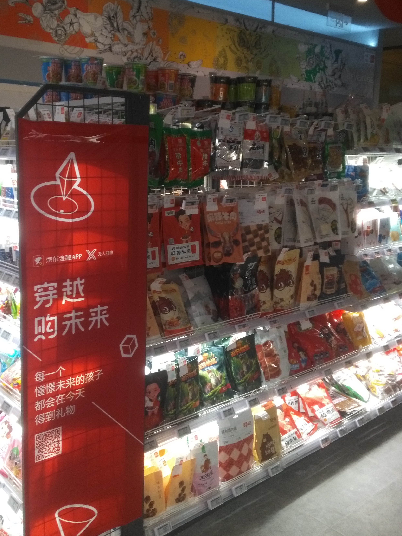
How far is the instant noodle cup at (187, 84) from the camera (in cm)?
270.0
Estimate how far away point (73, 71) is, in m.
2.231
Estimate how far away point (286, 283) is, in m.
2.498
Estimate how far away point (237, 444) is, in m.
2.236
